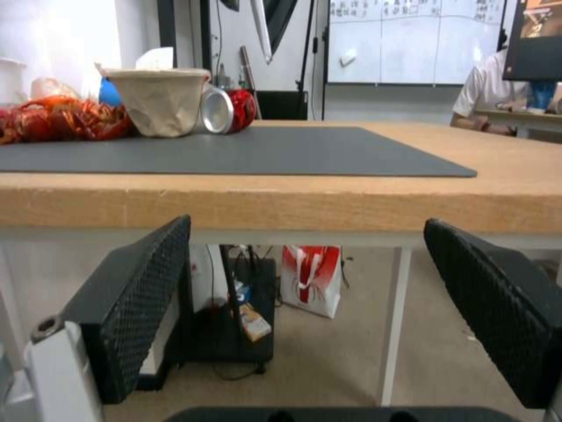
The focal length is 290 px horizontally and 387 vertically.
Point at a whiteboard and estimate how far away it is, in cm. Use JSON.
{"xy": [398, 41], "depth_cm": 237.8}
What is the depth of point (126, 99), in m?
0.362
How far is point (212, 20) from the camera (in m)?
2.472
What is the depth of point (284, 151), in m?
0.296
